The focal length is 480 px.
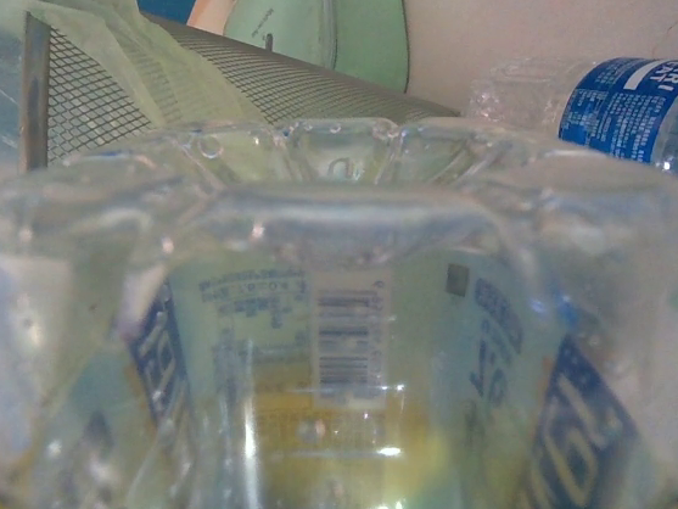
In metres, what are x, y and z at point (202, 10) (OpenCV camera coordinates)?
(-0.176, -0.315, 0.610)

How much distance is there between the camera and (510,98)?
0.259 metres

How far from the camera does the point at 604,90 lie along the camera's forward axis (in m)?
0.212

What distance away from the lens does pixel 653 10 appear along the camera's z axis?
253 mm

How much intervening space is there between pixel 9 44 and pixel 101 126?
0.041m

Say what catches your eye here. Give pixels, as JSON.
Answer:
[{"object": "clear bottle", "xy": [334, 362]}]

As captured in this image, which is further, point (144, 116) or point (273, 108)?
point (273, 108)

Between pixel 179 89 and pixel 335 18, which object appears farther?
pixel 335 18

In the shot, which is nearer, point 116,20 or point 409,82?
point 116,20

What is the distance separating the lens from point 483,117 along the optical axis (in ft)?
0.899

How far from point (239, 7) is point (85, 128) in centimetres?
45.2

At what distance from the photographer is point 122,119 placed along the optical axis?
182 millimetres

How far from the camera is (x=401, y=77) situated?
41.9cm

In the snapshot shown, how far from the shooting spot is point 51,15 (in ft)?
0.581

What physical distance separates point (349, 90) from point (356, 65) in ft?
0.365

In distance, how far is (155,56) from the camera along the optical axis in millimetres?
193

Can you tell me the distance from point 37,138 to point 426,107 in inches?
10.04

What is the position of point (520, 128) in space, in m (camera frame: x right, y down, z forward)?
(0.096, -0.067, 0.254)
